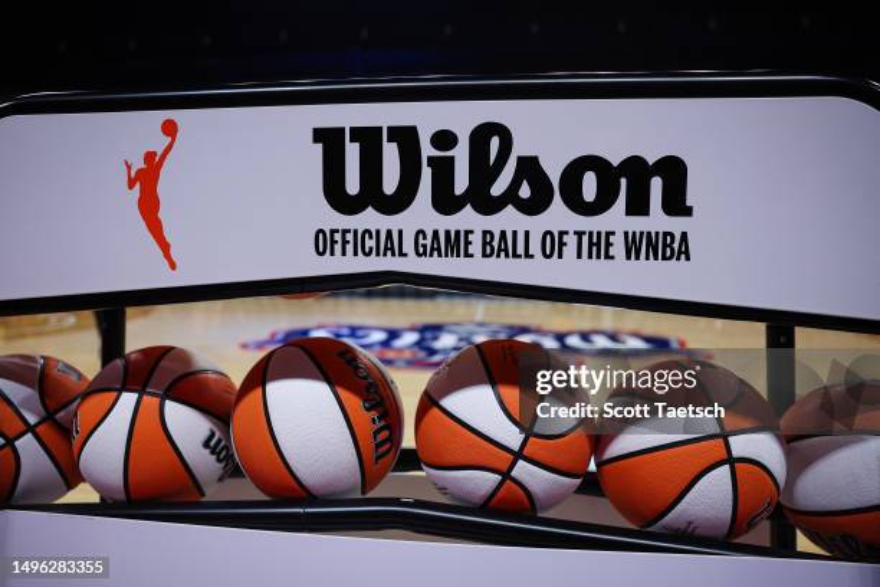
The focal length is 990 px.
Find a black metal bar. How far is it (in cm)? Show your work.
Pixel: (414, 521)
Edge pixels: (23, 510), (817, 556)
Span in the image = √((817 - 23)² + (556 - 510)²) = 795 px
Physical span ≈ 101.0 cm
Depth = focal length × physical span / span in the image = 990 × 101.0 / 795 = 125.8 cm
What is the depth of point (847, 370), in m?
1.32
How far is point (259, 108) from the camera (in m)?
1.28
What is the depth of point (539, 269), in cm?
124.5
